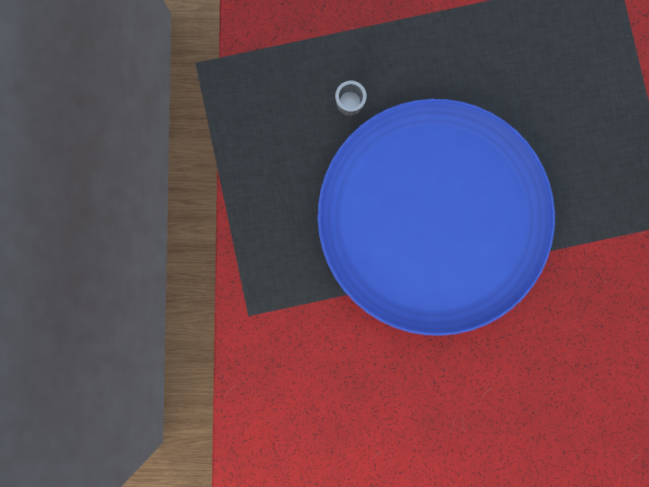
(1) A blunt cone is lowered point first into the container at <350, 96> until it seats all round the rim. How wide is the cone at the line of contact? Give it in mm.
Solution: Approximately 26 millimeters
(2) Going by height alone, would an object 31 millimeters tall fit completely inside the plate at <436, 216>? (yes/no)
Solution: No
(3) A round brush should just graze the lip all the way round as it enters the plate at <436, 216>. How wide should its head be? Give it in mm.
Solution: Approximately 254 millimeters
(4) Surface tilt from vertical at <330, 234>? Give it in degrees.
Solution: Approximately 64°
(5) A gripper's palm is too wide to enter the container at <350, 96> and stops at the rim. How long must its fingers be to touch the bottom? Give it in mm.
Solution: Approximately 25 millimeters
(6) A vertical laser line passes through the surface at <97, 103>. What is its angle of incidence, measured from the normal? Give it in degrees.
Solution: Approximately 90°
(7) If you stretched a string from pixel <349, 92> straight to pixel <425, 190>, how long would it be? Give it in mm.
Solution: Approximately 139 millimeters
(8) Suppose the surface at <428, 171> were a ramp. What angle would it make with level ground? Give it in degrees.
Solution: Approximately 0°
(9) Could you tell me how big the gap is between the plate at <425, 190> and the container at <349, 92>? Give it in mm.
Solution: Approximately 14 millimeters
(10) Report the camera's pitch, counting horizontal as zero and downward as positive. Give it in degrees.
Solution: Approximately 87°
